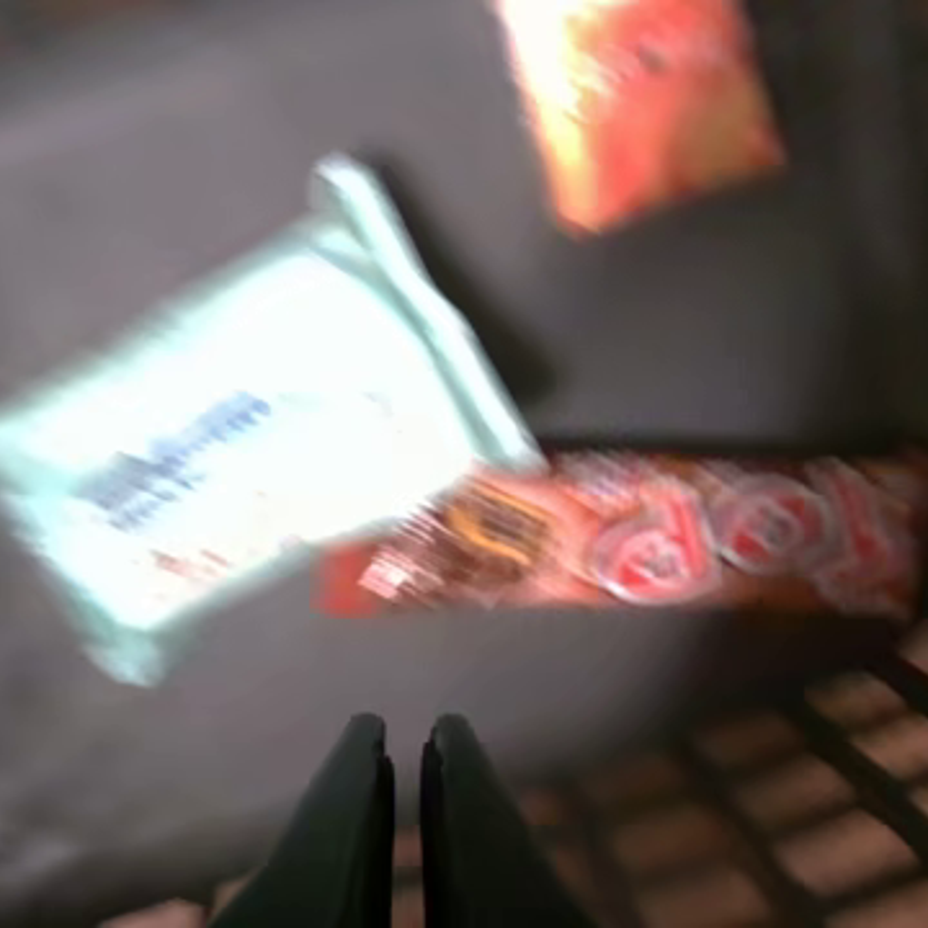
After turning the printed photo 360 degrees, which side of the red wrapper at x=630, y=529 is the pale green packet at x=292, y=408 on, left or right? Format: JSON
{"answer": "left"}
Would turning the camera to the left make the red wrapper drift toward the edge of the frame? Format: JSON
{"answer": "yes"}
After rotating the image a quarter turn to the left, would the orange packet at x=640, y=88 sit above or below the pale green packet at x=292, y=408? Format: JSON
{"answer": "above"}
